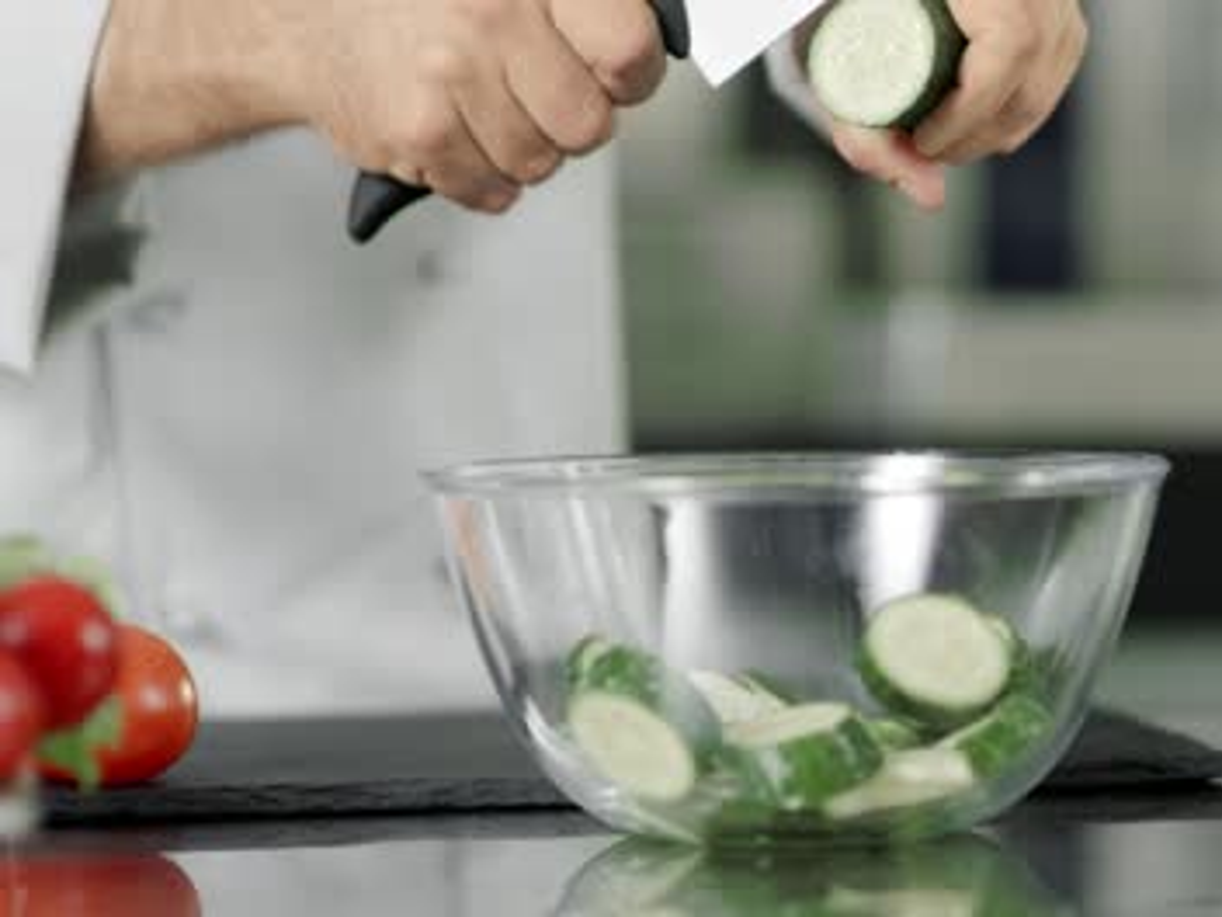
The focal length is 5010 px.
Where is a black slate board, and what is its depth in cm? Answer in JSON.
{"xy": [494, 765], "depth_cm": 163.7}
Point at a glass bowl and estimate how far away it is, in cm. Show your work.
Position in the image: (796, 633)
Edge pixels: (477, 633), (1123, 620)
Size in pixels = sqrt((1123 - 477)^2 + (633 - 620)^2) = 646 px
Physical size: about 18.9 cm
Distance = focal length * physical size / size in pixels = 5010 * 18.9 / 646 = 146.6 cm
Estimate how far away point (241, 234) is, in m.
2.167
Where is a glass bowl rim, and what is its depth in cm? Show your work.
Position in the image: (807, 470)
Edge pixels: (425, 477), (1168, 470)
Size in pixels = sqrt((1168 - 425)^2 + (477 - 470)^2) = 743 px
Physical size: about 22.4 cm
Distance = focal length * physical size / size in pixels = 5010 * 22.4 / 743 = 151.0 cm
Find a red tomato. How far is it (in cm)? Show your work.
Position in the image: (147, 710)
Edge pixels: (126, 783), (164, 644)
Size in pixels = sqrt((164 - 126)^2 + (783 - 644)^2) = 144 px
Physical size: about 4.6 cm
Distance = focal length * physical size / size in pixels = 5010 * 4.6 / 144 = 160.0 cm
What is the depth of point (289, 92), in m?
1.825
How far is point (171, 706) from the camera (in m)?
1.601
